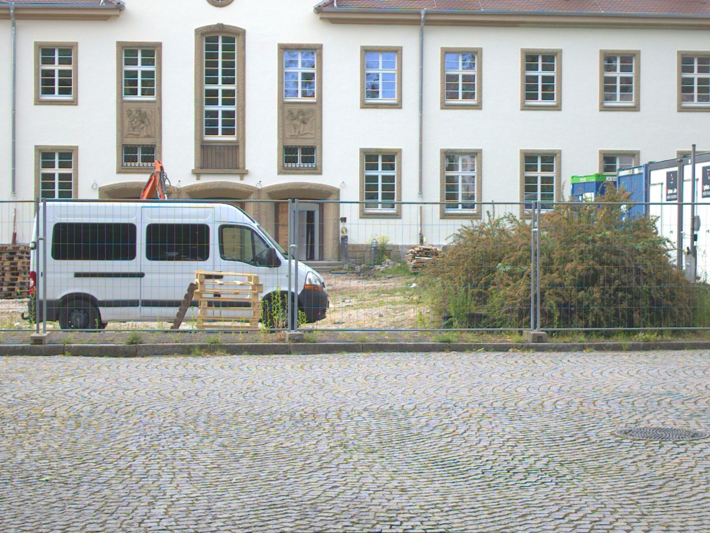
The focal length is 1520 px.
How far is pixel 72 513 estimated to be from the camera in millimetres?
8309

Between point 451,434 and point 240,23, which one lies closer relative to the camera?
point 451,434

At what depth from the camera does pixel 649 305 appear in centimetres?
2261

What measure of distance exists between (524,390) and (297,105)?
4158 cm

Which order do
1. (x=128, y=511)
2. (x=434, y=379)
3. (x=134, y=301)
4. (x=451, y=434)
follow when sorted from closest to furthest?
(x=128, y=511) < (x=451, y=434) < (x=434, y=379) < (x=134, y=301)

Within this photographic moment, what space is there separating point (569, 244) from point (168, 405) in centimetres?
1116

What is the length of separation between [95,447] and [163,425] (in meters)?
1.35

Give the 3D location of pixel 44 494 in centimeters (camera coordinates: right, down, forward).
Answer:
(-181, 132, 891)

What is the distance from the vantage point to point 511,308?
2280cm

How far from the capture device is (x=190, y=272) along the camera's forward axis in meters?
26.9

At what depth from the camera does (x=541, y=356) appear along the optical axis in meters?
18.5

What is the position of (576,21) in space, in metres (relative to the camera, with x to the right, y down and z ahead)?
(8.16, -8.96, 55.84)

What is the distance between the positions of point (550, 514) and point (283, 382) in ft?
24.6

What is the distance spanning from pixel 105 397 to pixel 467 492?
5.40 meters

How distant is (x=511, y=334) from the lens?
73.1 feet

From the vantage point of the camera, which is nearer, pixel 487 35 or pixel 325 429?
pixel 325 429

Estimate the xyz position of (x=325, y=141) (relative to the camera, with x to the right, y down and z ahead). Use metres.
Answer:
(-1.06, -4.54, 55.67)

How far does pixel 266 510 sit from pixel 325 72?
4814cm

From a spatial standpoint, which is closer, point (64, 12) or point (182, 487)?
point (182, 487)

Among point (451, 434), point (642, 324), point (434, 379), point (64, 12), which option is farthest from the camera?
point (64, 12)

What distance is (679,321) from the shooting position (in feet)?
74.5

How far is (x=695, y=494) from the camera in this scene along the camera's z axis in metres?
9.01

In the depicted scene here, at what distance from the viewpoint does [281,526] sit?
312 inches
